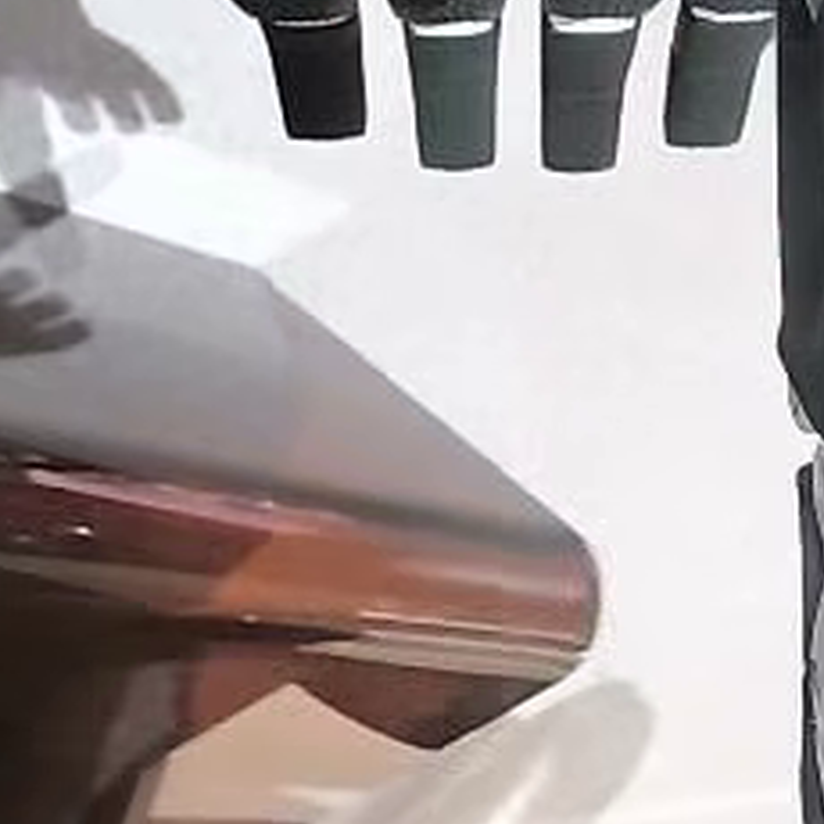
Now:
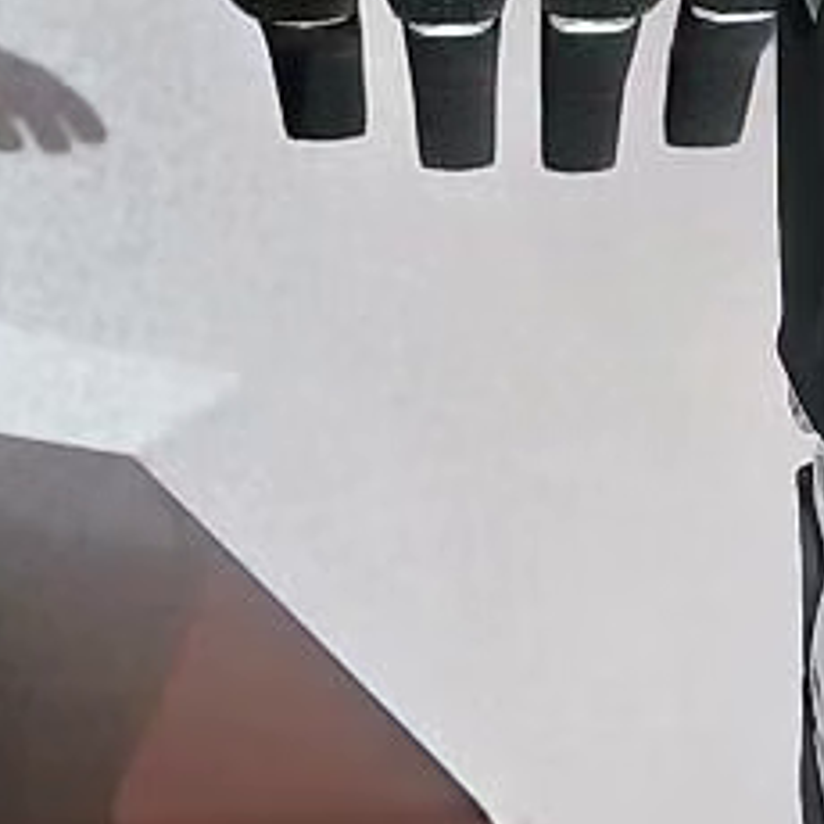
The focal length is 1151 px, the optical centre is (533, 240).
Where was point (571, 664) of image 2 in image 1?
[661, 527]
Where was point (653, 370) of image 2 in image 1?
[759, 250]
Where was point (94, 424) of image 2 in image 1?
[225, 237]
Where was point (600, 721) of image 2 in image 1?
[686, 586]
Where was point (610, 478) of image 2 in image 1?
[710, 351]
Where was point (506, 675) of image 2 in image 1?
[598, 528]
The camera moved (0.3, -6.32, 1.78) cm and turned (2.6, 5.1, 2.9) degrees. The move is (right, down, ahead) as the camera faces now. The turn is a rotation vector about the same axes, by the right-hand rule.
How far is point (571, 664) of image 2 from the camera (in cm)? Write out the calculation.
Same point in image 1: (661, 527)
Lens distortion: small
Corrected for the turn = (661, 527) rotated by (-2.6, -5.1, -2.9) degrees = (575, 577)
Shift in y = 577 - 664 = -87 px
Pixels from centre = 577 - 240 = 337 px
Depth = (focal length * move down - pixels from centre * move ahead) / shift = (1151 * (-6.32) - 337 * 1.78) / (-87) = (-7274.32 - 599.86) / (-87) = -7874.18 / (-87) = 90.5 cm
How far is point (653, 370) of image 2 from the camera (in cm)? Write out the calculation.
Same point in image 1: (759, 250)
Lens distortion: small
Corrected for the turn = (759, 250) rotated by (-2.6, -5.1, -2.9) degrees = (656, 293)
Shift in y = 293 - 370 = -77 px
Pixels from centre = 293 - 240 = 53 px
Depth = (focal length * move down - pixels from centre * move ahead) / shift = (1151 * (-6.32) - 53 * 1.78) / (-77) = (-7274.32 - 94.34) / (-77) = -7368.66 / (-77) = 95.7 cm
